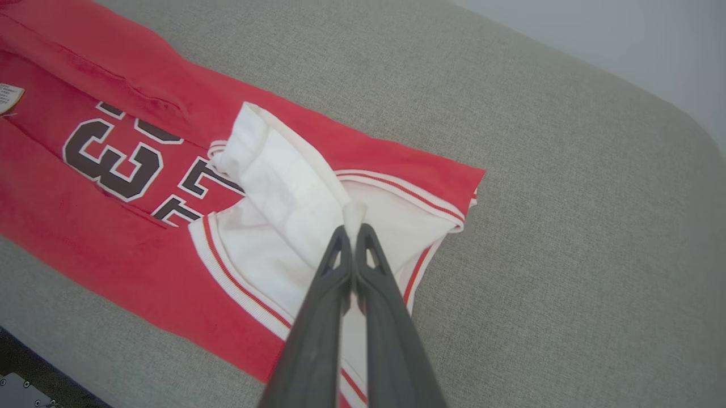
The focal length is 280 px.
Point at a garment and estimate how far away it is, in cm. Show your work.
Location: (180, 182)
Edge pixels: (145, 318), (246, 84)
Apparent size = sqrt((246 - 145)^2 + (318 - 84)^2) = 255 px
Real size: about 18.5 cm
Distance from the camera = focal length * real size / apparent size = 280 * 18.5 / 255 = 20.3 cm
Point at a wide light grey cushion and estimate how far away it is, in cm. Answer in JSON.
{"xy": [570, 306], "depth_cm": 19.4}
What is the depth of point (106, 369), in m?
0.161
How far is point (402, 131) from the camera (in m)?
0.225
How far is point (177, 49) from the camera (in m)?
0.230
